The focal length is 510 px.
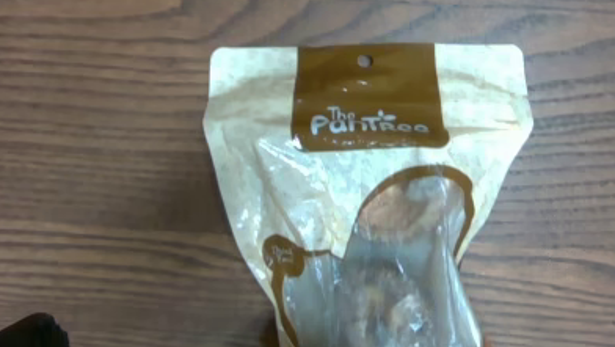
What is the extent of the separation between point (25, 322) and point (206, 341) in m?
0.183

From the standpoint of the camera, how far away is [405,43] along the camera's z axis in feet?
0.832

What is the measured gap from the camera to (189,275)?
26.4 cm

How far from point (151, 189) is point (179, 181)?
15mm

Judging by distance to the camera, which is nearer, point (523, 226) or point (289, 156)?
point (289, 156)

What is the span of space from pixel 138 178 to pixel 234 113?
0.218 ft

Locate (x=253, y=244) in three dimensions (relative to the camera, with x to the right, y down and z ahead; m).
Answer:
(-0.026, 0.034, 0.247)

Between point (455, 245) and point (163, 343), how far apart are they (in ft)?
0.509

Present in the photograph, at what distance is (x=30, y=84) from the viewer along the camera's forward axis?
0.876 feet

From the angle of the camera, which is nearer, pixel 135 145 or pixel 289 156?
pixel 289 156

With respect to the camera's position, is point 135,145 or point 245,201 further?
point 135,145

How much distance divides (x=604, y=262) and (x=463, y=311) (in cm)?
8.5

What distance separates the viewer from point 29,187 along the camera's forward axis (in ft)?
0.880

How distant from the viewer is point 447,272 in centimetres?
23.0

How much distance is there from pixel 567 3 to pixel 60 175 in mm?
273

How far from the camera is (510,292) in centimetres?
25.5

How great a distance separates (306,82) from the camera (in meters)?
0.244

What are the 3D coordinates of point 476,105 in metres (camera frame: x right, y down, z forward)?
(0.079, -0.032, 0.235)

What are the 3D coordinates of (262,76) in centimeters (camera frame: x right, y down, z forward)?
(-2.2, -4.8, 25.4)

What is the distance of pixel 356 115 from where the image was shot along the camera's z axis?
231mm

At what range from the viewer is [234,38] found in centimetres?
26.0
